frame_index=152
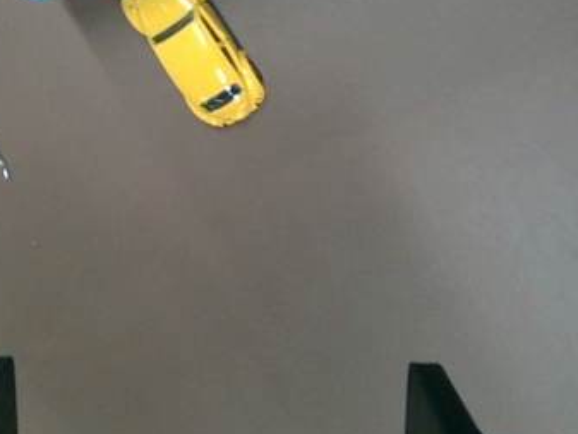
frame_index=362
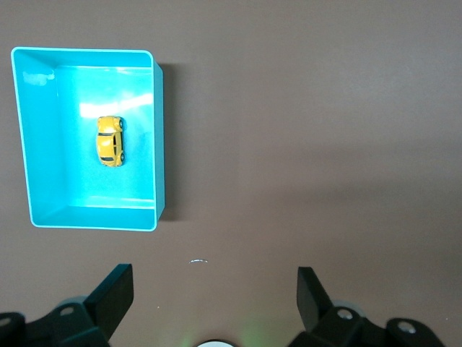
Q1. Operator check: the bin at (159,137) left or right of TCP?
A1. left

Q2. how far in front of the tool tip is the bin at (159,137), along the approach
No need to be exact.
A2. 16 inches

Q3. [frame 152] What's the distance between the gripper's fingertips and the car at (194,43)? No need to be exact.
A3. 10 inches

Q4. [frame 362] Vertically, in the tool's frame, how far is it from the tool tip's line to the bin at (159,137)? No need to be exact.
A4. 4 inches up

